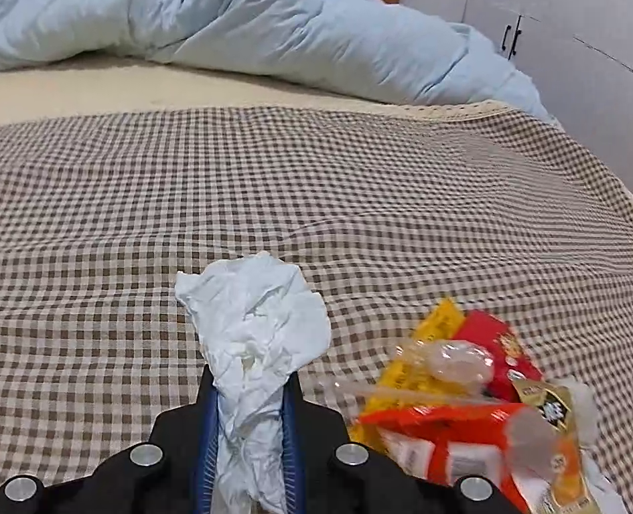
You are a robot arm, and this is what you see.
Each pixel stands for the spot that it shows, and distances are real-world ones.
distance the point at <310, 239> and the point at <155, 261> 14.1 cm
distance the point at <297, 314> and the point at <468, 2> 226.7 cm
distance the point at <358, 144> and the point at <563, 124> 127.3 cm
